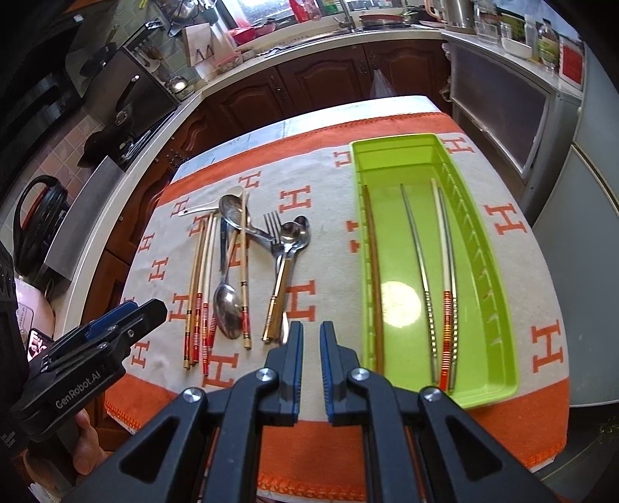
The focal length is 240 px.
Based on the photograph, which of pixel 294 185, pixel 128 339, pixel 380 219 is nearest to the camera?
pixel 128 339

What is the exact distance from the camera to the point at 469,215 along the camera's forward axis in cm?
18.9

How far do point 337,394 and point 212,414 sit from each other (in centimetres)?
4.3

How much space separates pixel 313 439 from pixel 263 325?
0.420 feet

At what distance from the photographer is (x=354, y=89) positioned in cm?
78.9

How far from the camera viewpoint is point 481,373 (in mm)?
147

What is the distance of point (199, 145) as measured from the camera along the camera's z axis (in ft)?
2.56

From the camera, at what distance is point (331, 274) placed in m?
0.24

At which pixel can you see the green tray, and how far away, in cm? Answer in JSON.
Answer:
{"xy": [499, 293], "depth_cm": 14.1}

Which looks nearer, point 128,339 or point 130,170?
point 128,339

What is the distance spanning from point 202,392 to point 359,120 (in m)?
0.46

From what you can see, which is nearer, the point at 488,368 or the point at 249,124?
the point at 488,368

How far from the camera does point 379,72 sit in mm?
692

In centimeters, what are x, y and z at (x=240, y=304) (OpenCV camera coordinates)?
(-7.9, 4.2, 25.8)

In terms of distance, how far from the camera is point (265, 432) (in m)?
0.18

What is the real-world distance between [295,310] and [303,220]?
0.11 meters

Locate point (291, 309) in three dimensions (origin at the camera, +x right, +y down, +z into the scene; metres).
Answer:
(-0.019, 0.044, 0.241)

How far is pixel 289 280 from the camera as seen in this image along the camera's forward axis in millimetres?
258
